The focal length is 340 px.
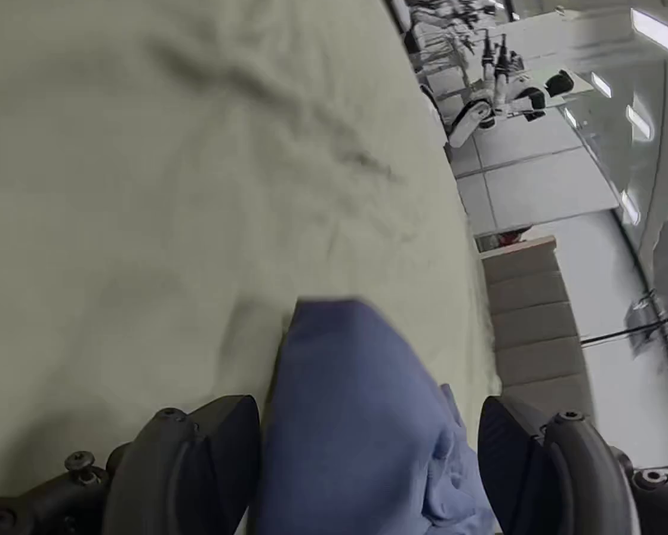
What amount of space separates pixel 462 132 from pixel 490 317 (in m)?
1.953

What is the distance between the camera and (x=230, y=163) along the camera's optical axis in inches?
5.44

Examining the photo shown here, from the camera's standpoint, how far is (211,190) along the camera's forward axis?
0.416 ft

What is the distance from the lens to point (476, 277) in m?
1.054

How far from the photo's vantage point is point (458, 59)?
3267 millimetres

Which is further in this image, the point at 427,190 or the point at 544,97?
the point at 544,97

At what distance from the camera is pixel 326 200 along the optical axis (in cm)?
21.0

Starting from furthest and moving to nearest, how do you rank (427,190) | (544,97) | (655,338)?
(655,338) > (544,97) > (427,190)

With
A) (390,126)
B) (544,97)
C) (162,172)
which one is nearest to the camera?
(162,172)

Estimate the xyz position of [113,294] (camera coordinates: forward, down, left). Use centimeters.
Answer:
(8.5, 0.8, 6.4)

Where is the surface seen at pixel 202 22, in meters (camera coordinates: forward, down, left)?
(0.127, -0.114, 0.066)

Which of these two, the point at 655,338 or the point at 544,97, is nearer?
the point at 544,97

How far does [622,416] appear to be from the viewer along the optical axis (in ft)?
14.721

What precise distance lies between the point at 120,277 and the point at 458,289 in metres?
0.609

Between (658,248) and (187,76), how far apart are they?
1933 millimetres

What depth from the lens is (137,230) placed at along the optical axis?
0.096 meters

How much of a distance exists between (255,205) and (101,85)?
0.083 metres

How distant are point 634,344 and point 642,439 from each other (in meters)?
2.036

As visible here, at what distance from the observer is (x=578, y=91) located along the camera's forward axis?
2690 millimetres

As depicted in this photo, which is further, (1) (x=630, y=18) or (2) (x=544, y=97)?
(1) (x=630, y=18)

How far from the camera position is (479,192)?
329.6 cm

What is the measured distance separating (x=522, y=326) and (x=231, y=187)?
4.294 ft

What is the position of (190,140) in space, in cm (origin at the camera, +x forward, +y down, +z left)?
(11.9, -4.8, 5.7)
